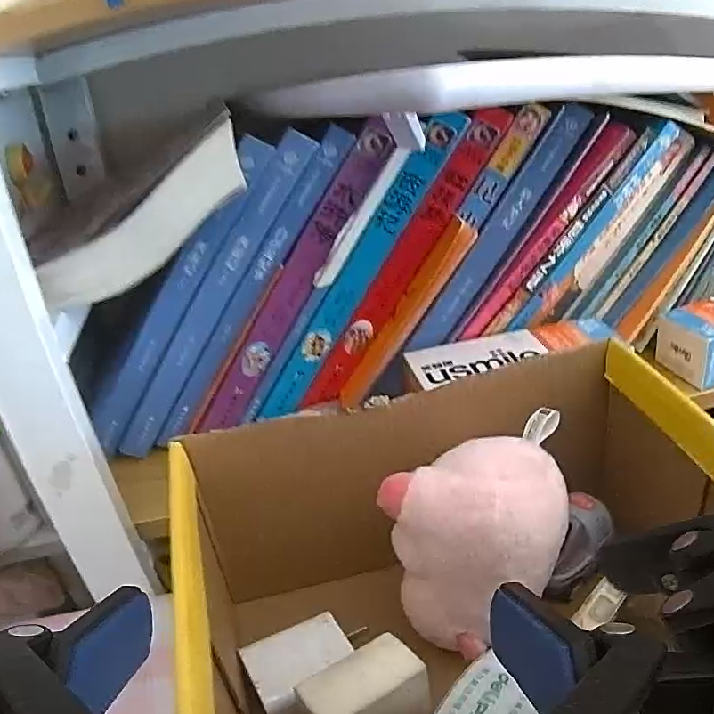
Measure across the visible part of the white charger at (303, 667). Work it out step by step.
Physical span: about 5.1 cm
Edge pixels: (254, 692), (351, 644)
Apparent span = sqrt((351 - 254)^2 + (692 - 644)^2) = 108 px
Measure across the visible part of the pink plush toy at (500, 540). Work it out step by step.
Physical span: about 7.8 cm
Edge pixels: (399, 564), (568, 524)
Apparent span = sqrt((568 - 399)^2 + (564 - 524)^2) = 174 px
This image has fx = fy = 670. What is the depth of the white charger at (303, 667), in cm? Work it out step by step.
Distance from the camera = focal length * physical span / apparent span = 670 * 5.1 / 108 = 31.6 cm
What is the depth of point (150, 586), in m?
0.385
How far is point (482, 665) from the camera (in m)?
0.221
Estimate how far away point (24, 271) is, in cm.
28.2
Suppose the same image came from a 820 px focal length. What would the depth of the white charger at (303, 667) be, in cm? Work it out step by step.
Distance from the camera = focal length * physical span / apparent span = 820 * 5.1 / 108 = 38.7 cm
